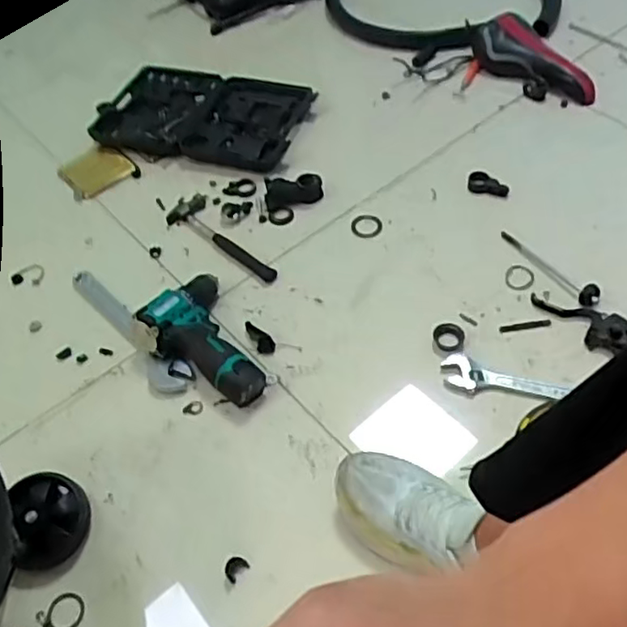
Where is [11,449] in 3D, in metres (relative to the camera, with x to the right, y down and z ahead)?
(-0.378, 0.170, 0.780)

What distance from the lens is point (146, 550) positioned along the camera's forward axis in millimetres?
712

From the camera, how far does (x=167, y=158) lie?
3.636ft

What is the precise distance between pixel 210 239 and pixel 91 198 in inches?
9.50

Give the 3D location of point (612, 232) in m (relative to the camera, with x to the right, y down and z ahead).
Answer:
(0.492, -0.132, 1.022)

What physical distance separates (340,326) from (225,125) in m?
0.493

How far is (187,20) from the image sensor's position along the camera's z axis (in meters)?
1.378

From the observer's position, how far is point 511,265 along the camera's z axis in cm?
94.5

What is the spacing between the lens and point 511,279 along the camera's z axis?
925 mm

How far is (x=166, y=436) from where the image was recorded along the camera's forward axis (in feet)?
2.651

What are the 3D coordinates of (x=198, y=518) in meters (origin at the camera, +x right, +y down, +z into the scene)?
(-0.135, 0.241, 0.731)

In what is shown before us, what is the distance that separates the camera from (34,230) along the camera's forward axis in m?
1.015

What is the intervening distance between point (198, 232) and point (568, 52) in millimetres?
911

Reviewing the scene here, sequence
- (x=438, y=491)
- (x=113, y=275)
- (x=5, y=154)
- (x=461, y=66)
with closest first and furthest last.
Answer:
(x=438, y=491), (x=113, y=275), (x=5, y=154), (x=461, y=66)

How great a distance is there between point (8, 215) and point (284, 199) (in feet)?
1.485

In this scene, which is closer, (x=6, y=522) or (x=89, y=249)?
(x=6, y=522)

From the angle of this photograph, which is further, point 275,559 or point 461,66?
point 461,66

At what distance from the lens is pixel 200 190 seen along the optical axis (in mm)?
1057

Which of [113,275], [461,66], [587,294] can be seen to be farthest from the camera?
[461,66]

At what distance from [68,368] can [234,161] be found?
0.458 meters

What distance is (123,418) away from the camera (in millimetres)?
824

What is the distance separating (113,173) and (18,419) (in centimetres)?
47.4
